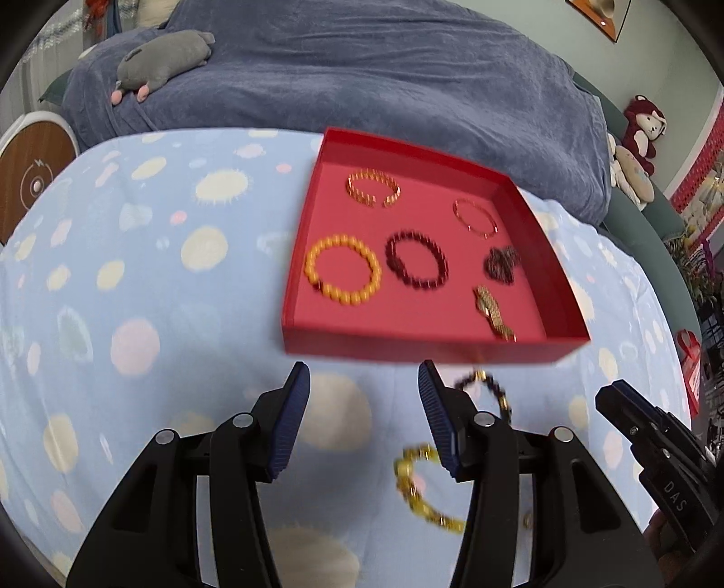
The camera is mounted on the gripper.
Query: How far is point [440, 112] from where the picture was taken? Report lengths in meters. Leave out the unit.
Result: 0.691
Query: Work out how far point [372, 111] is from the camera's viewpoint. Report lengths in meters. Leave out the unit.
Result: 0.656
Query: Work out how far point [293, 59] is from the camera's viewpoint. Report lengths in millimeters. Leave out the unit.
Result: 765
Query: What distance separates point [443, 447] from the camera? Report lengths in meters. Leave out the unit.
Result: 0.078
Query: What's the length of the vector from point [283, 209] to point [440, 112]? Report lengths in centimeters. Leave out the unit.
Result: 71.3
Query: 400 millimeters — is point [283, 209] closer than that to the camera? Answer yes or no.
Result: yes
